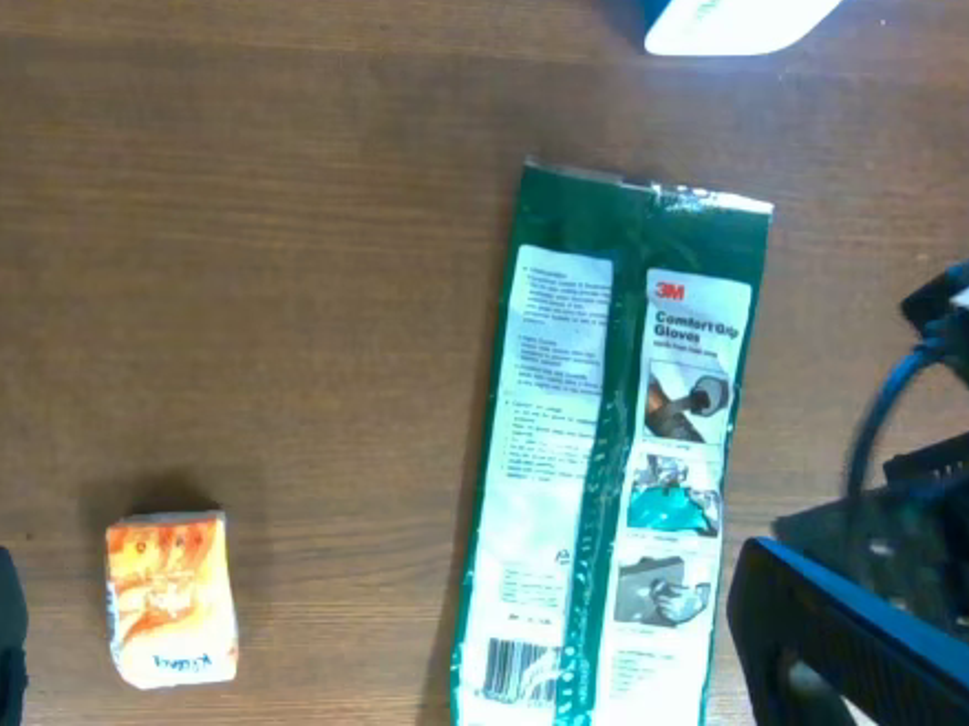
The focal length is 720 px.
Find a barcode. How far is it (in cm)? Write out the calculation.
Location: (519, 682)
Endpoints: (486, 669), (556, 676)
Apparent span = sqrt((556 - 486)**2 + (676 - 669)**2) = 70 px
Real span ~ 3.6 cm
Depth = focal length * real span / apparent span = 720 * 3.6 / 70 = 37.0 cm
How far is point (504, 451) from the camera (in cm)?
36.5
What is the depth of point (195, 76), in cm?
36.3
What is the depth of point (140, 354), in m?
0.353
